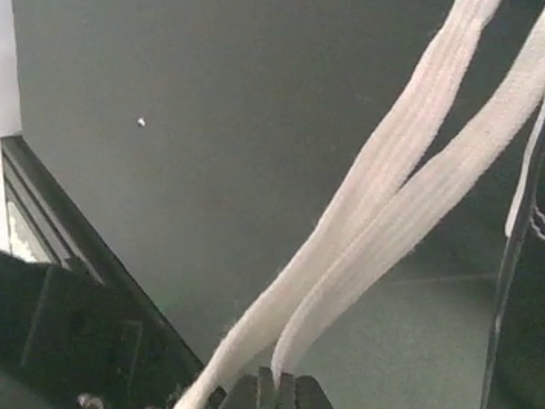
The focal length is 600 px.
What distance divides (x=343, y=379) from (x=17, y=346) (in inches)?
5.14

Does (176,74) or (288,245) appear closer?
(288,245)

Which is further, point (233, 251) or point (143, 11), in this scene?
point (143, 11)

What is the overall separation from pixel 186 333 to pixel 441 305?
191mm

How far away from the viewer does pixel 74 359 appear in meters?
0.141

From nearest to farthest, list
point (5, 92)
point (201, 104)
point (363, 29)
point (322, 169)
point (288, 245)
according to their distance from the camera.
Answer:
point (363, 29) → point (322, 169) → point (288, 245) → point (201, 104) → point (5, 92)

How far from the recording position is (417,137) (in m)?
0.137

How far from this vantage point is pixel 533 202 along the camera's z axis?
115mm

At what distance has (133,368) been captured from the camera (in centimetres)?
14.8

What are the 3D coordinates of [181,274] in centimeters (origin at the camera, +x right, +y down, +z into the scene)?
(-4.9, 3.8, 32.5)

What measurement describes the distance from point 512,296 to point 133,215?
274 millimetres

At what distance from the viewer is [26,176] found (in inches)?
21.46

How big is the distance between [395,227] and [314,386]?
0.166ft

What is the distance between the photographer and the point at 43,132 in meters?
0.492

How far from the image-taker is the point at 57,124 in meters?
0.455

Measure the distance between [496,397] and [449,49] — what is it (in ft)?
0.270

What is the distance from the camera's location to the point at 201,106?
0.271m

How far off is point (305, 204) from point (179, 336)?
0.514ft

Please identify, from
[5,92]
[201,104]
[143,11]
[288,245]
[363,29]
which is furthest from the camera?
[5,92]

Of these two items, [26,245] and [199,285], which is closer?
[199,285]

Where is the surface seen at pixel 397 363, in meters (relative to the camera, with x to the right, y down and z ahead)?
(0.041, 0.053, 0.201)

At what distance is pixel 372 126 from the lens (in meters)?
0.188

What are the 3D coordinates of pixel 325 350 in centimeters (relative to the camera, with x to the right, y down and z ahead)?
(2.0, 5.6, 23.2)
